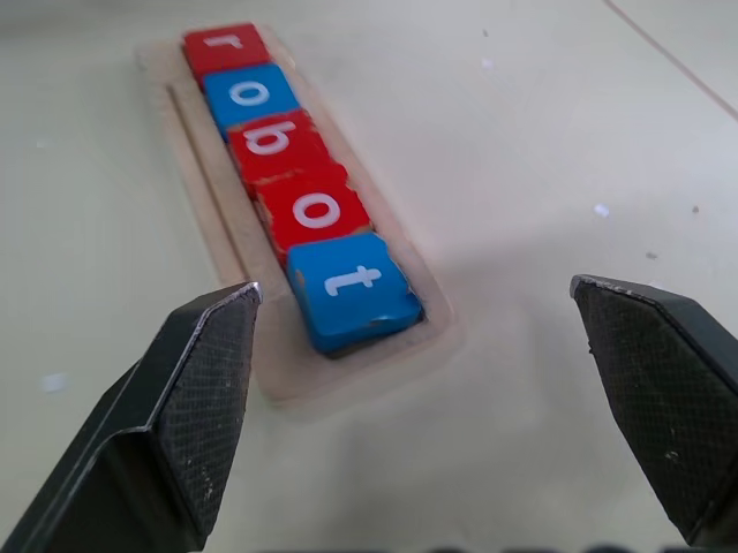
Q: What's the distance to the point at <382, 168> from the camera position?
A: 6.7 inches
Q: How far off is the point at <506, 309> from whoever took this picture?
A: 5.4 inches
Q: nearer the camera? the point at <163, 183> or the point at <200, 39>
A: the point at <163, 183>
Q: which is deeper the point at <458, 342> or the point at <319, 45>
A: the point at <319, 45>
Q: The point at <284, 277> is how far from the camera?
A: 5.5 inches
